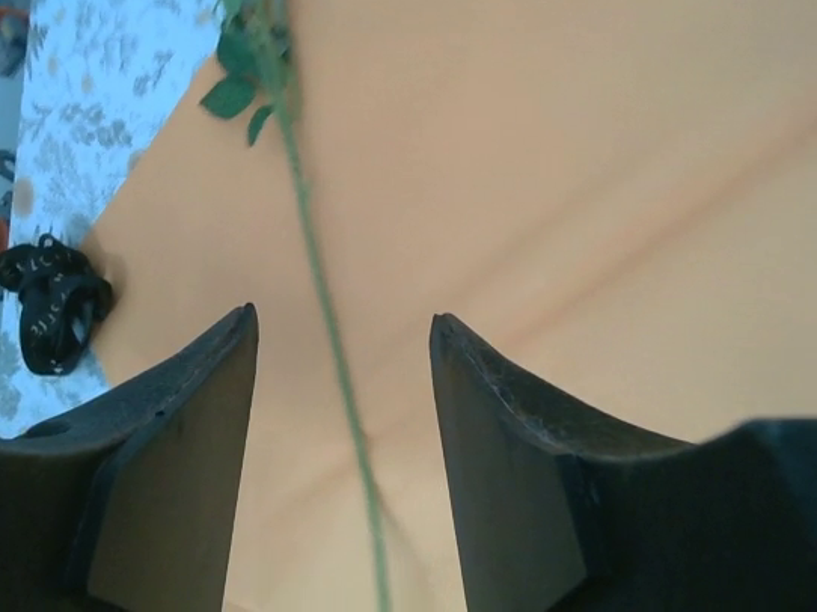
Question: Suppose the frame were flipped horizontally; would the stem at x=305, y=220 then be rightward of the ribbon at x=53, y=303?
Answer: no

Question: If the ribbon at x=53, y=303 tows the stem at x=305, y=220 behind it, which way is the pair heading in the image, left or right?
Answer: left

